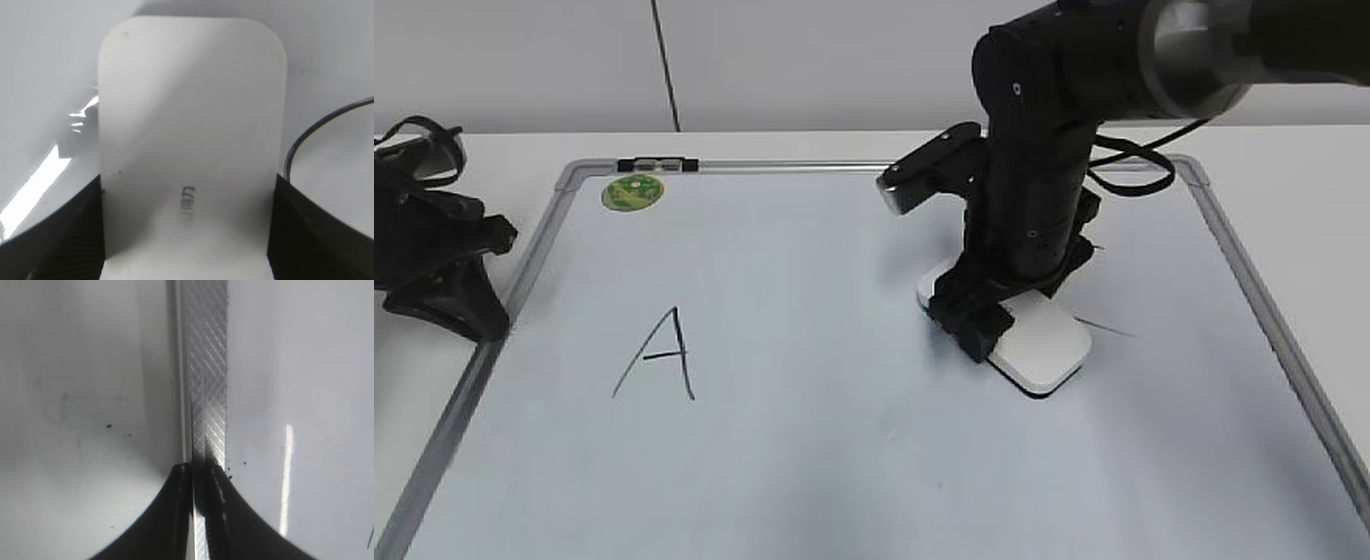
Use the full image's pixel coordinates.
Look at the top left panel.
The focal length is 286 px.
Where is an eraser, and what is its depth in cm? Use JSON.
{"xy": [193, 128], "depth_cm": 10.1}
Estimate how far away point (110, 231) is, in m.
0.104
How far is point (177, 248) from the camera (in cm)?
10.9
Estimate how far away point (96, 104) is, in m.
0.132
